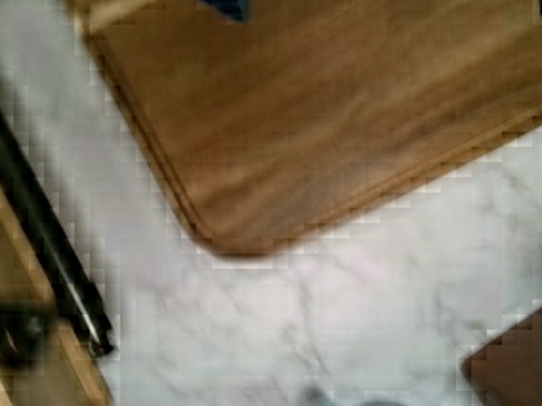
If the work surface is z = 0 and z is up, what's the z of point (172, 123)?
1.6 centimetres
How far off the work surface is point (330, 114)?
1.9 centimetres
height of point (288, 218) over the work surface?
1.8 centimetres
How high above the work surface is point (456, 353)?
0.0 centimetres
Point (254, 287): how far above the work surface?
0.0 centimetres
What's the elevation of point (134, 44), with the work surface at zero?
1.5 centimetres
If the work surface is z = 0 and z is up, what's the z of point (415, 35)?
2.2 centimetres
